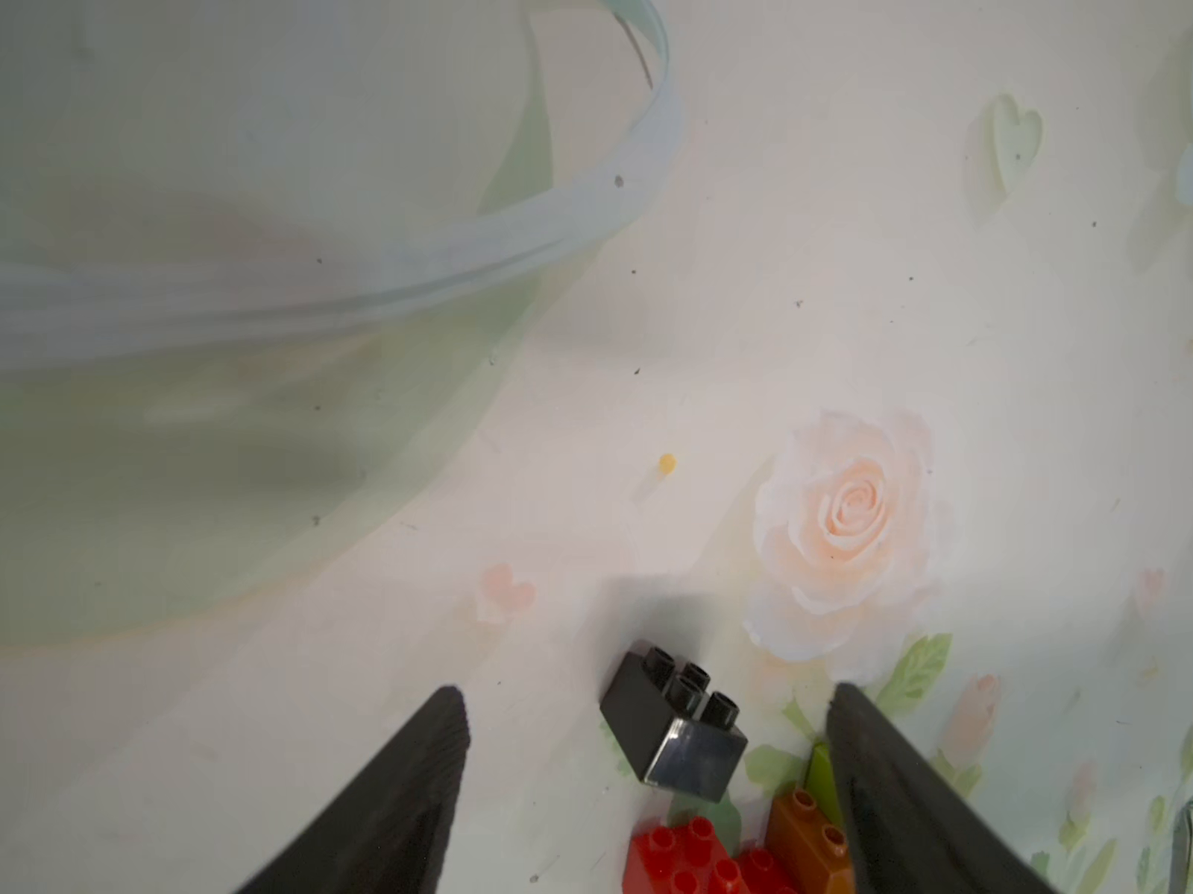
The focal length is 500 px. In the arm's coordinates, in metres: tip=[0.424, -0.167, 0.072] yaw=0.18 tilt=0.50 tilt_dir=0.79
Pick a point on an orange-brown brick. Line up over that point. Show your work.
Orange-brown brick: at (804, 839)
Going straight down, the gripper lands at: (566, 573)
Gap right in the picture ~ 0.083 m
Gap up in the picture ~ -0.111 m
Picture right, in the arm's axes = (cos(yaw), sin(yaw)) = (cos(0.18), sin(0.18)) = (0.984, 0.179)
Picture up, in the arm's axes = (-sin(yaw), cos(yaw)) = (-0.179, 0.984)
Move = gap right * picture right + gap up * picture up = 0.083 * (0.984, 0.179) + (-0.111) * (-0.179, 0.984) = (0.102, -0.094) m
New position = tip + move = (0.424, -0.167) + (0.102, -0.094) = (0.526, -0.261) m
Distance to move = sqrt(0.102**2 + (-0.094)**2) = 0.139 m
Lined up already (within 0.02 m)? 0.139 >= 0.02, so no
